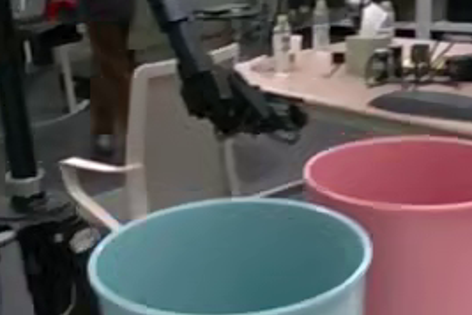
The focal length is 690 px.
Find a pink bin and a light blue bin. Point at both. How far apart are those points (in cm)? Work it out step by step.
Pink bin: pixel (444, 234), depth ≈ 45.0 cm
Light blue bin: pixel (310, 273), depth ≈ 46.6 cm
Offset across the image ≈ 8.9 cm
Depth offset = 46.6 - 45.0 = 1.6 cm
Total distance = √(offset across the image² + depth offset²) = √(8.9² + 1.6²) = 9.0 cm
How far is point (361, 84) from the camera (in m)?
2.248
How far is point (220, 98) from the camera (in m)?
0.710
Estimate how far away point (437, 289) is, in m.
0.468
